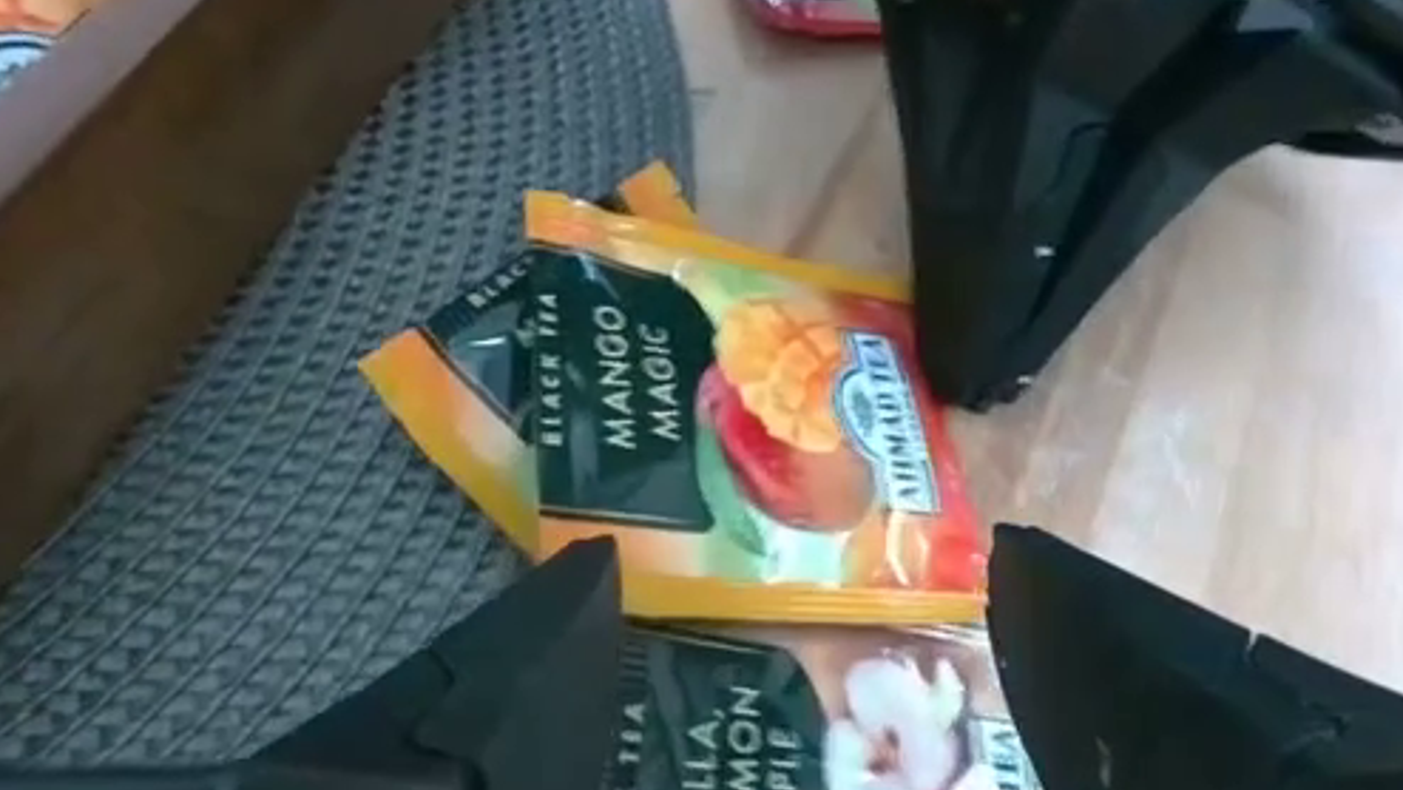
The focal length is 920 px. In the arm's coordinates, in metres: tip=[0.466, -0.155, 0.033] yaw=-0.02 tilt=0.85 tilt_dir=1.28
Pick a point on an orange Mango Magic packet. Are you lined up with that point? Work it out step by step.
Orange Mango Magic packet: pixel (700, 416)
Spot straight below the gripper: (730, 603)
Gap right in the image ≈ -0.005 m
Gap up in the image ≈ 0.029 m
Image right, in the arm's axes = (cos(yaw), sin(yaw)) = (cos(-0.02), sin(-0.02)) = (1.000, -0.020)
Image up, in the arm's axes = (-sin(yaw), cos(yaw)) = (0.020, 1.000)
Move = gap right * image right + gap up * image up = -0.005 * (1.000, -0.020) + 0.029 * (0.020, 1.000) = (-0.004, 0.029) m
Target = tip + move = (0.466, -0.155) + (-0.004, 0.029) = (0.462, -0.126) m
Distance to move = sqrt((-0.004)^2 + 0.029^2) = 0.029 m
Lined up (within 0.02 m)? 0.029 >= 0.02, so no
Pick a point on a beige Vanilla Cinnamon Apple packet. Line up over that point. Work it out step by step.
Beige Vanilla Cinnamon Apple packet: pixel (790, 768)
Spot straight below the gripper: (730, 603)
Gap right in the image ≈ 0.009 m
Gap up in the image ≈ -0.022 m
Image right, in the arm's axes = (cos(yaw), sin(yaw)) = (cos(-0.02), sin(-0.02)) = (1.000, -0.020)
Image up, in the arm's axes = (-sin(yaw), cos(yaw)) = (0.020, 1.000)
Move = gap right * image right + gap up * image up = 0.009 * (1.000, -0.020) + (-0.022) * (0.020, 1.000) = (0.009, -0.022) m
Target = tip + move = (0.466, -0.155) + (0.009, -0.022) = (0.475, -0.177) m
Distance to move = sqrt(0.009^2 + (-0.022)^2) = 0.024 m
Lined up before the move (within 0.02 m)? 0.024 >= 0.02, so no
